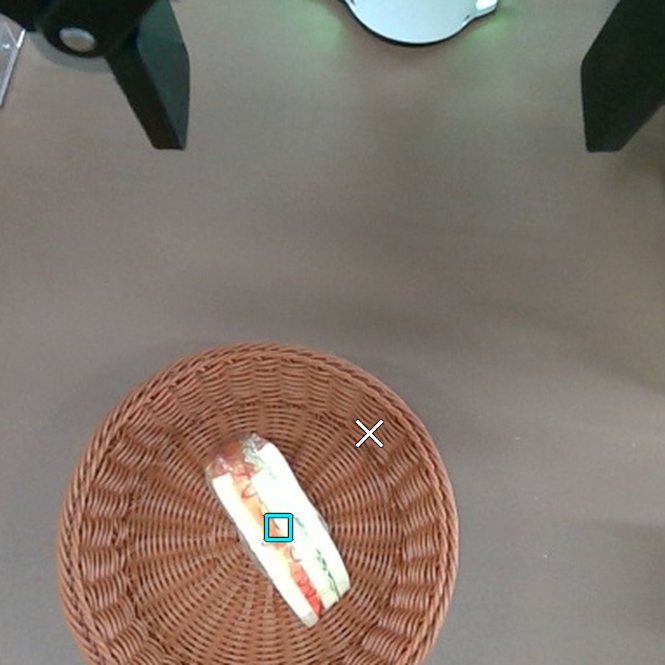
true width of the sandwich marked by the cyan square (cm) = 5.1
